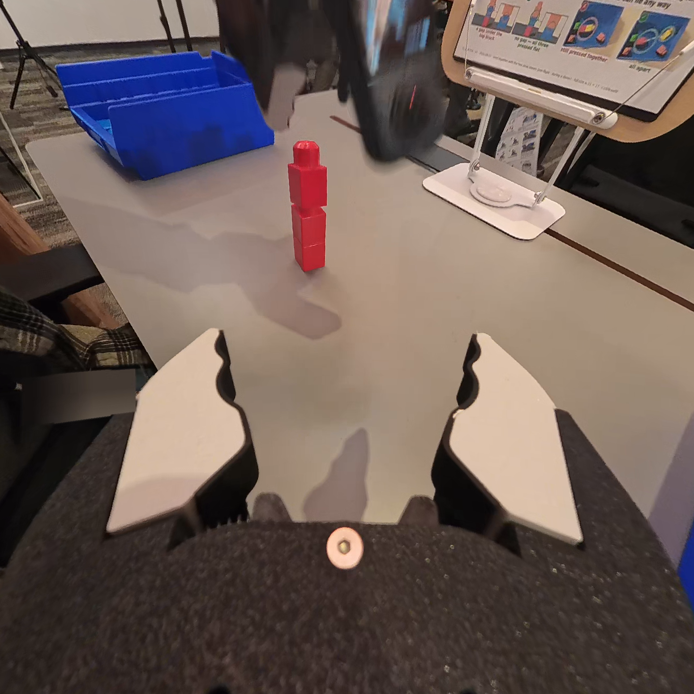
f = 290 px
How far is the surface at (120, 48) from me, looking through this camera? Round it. It's about 342 cm away.
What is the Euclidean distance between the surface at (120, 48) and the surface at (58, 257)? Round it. Estimated: 503 cm.
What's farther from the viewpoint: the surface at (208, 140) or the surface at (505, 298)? That's the surface at (208, 140).
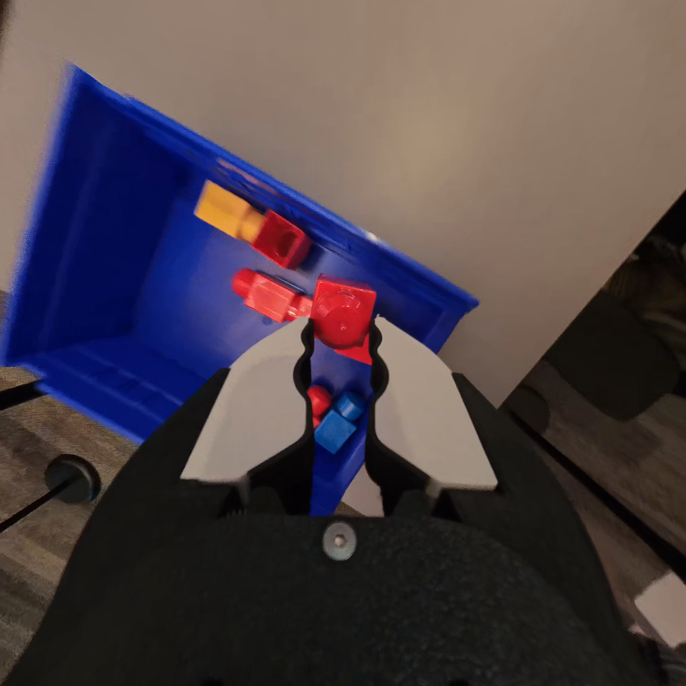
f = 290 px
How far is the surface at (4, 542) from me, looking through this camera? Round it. It's about 143 cm away.
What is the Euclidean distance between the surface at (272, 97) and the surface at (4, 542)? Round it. Estimated: 233 cm.
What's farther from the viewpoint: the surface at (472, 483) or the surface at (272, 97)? That's the surface at (272, 97).
